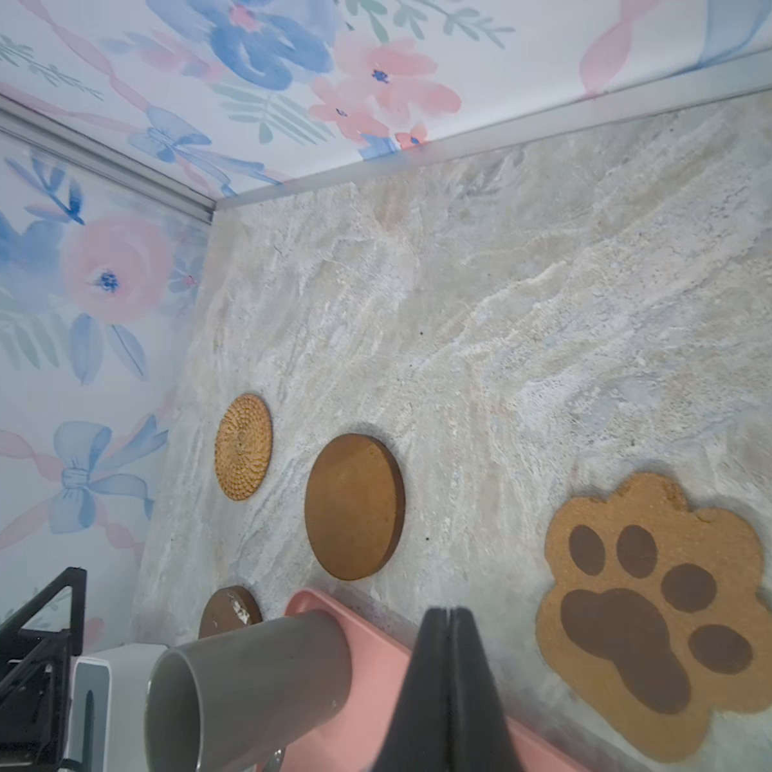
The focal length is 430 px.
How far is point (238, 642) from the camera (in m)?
0.29
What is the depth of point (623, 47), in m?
0.27
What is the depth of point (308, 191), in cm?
47.9
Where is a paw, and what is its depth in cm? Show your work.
Position in the image: (657, 634)
Endpoints: (556, 672), (760, 547)
Span in pixels = √((760 − 556)² + (672 − 547)²) = 239 px
Physical span ≈ 12.3 cm
Depth = focal length × physical span ÷ span in pixels = 430 × 12.3 ÷ 239 = 22.1 cm
